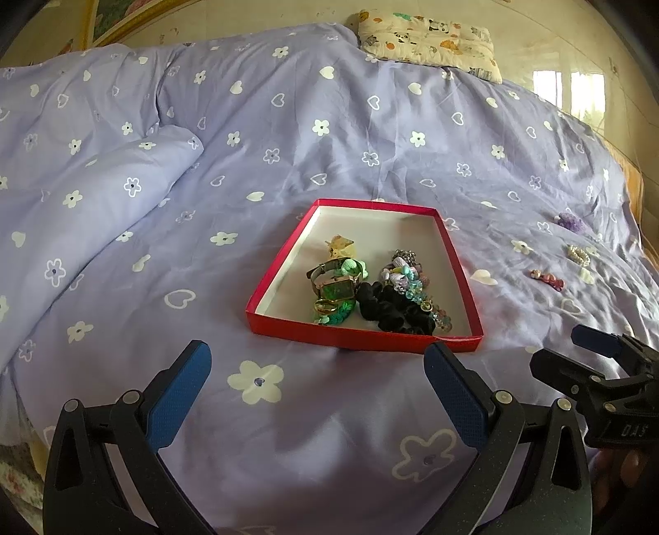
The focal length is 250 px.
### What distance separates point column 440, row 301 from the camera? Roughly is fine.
I'd estimate 0.25 m.

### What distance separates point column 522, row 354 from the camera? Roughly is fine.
I'd estimate 0.15 m.

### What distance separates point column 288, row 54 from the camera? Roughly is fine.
I'd estimate 0.47 m.

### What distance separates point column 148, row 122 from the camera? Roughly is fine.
I'd estimate 0.57 m.

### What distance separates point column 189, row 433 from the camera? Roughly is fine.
I'd estimate 0.13 m.

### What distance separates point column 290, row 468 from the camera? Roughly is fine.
I'd estimate 0.12 m.

